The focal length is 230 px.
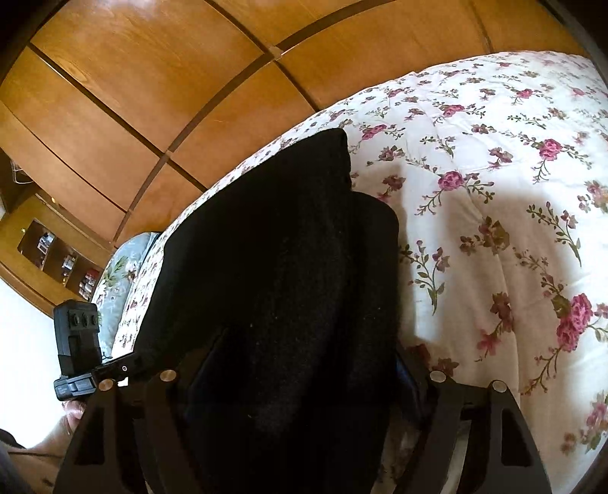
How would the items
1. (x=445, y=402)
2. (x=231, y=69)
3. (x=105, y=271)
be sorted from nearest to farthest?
(x=445, y=402), (x=231, y=69), (x=105, y=271)

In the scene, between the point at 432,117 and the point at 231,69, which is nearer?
the point at 432,117

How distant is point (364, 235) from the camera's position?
12.2 cm

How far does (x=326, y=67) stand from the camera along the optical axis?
0.304 m

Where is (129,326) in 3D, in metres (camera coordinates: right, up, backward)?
(-0.431, -0.154, -0.452)

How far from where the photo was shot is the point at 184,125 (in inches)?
16.79

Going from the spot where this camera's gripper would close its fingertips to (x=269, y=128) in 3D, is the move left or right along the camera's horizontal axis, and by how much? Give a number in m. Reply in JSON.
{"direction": "left", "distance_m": 0.071}

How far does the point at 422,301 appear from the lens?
0.106 meters

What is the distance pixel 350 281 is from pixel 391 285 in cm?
2.1

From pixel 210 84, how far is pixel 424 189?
0.460 meters

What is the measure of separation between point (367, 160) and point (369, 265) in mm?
126

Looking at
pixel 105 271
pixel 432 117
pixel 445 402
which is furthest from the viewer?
pixel 105 271

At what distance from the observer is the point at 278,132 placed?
437 mm

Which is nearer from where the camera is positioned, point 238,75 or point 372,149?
point 372,149

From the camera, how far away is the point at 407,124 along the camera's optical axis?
18.3cm

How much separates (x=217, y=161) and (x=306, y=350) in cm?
55.5

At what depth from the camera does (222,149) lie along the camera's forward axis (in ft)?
1.587

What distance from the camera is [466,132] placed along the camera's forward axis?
0.135 metres

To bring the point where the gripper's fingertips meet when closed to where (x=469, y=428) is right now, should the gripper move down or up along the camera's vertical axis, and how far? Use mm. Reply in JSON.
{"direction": "down", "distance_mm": 23}

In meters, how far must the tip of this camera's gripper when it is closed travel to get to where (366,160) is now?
0.156

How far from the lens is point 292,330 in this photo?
10.6 cm

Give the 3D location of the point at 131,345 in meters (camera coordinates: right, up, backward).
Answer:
(-0.363, -0.172, -0.376)

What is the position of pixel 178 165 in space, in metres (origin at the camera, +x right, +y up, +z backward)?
(-0.339, 0.270, -0.532)

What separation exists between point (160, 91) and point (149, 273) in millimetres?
468

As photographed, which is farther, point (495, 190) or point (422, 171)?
point (422, 171)

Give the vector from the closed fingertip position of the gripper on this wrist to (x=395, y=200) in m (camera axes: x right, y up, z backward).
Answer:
(0.064, 0.081, -0.020)

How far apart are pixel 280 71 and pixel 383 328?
450 millimetres
